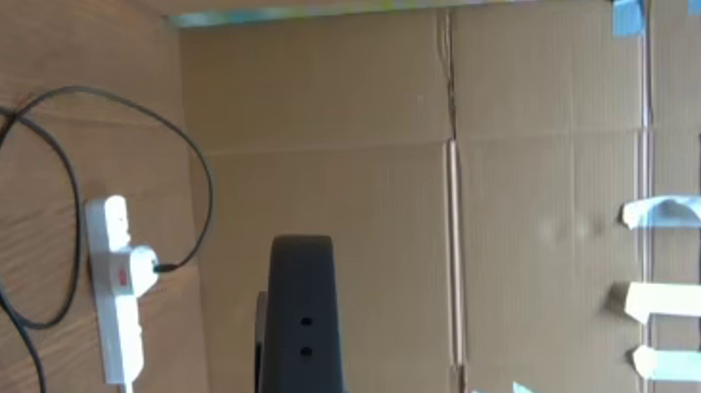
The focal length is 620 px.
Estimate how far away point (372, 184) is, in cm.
102.0
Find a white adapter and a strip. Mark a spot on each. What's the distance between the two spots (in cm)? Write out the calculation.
White adapter: at (123, 275), depth ≈ 64.9 cm
Strip: at (655, 300), depth ≈ 100.1 cm
Difference across the image ≈ 76.1 cm
Depth difference = 100.1 − 64.9 = 35.2 cm
Distance = √(difference across the image² + depth difference²) = √(76.1² + 35.2²) = 83.8 cm
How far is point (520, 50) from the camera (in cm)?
97.8
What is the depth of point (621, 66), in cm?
96.9
